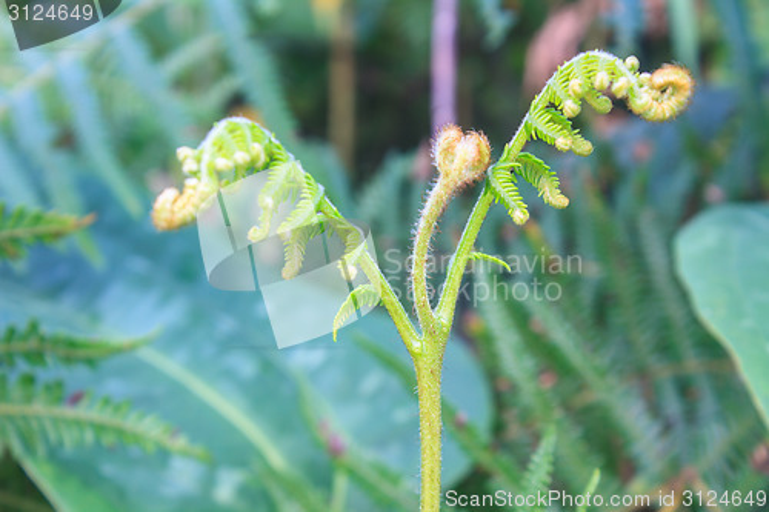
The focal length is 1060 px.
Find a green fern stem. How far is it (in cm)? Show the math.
Pixel: (471, 239)
Edge pixels: (439, 317), (522, 123)
Apparent size = √((522 - 439)² + (317 - 123)²) = 211 px
Actual size ≈ 4.2 cm
Depth = focal length · actual size / apparent size = 1060 · 4.2 / 211 = 21.1 cm
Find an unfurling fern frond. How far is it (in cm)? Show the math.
Pixel: (568, 105)
Edge pixels: (489, 185), (669, 65)
Apparent size = √((669 - 489)² + (185 - 65)²) = 216 px
Actual size ≈ 4.3 cm
Depth = focal length · actual size / apparent size = 1060 · 4.3 / 216 = 21.1 cm
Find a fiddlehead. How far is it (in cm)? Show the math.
Pixel: (282, 186)
Edge pixels: (180, 149), (414, 334)
Apparent size = √((414 - 180)² + (334 - 149)²) = 298 px
Actual size ≈ 5.7 cm
Depth = focal length · actual size / apparent size = 1060 · 5.7 / 298 = 20.3 cm
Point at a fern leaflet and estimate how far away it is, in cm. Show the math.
Pixel: (356, 303)
Edge pixels: (334, 325), (374, 286)
Apparent size = √((374 - 334)² + (325 - 286)²) = 56 px
Actual size ≈ 1.1 cm
Depth = focal length · actual size / apparent size = 1060 · 1.1 / 56 = 20.8 cm
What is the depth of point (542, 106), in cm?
21.1
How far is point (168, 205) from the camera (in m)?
0.205
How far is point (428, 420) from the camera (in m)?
0.208
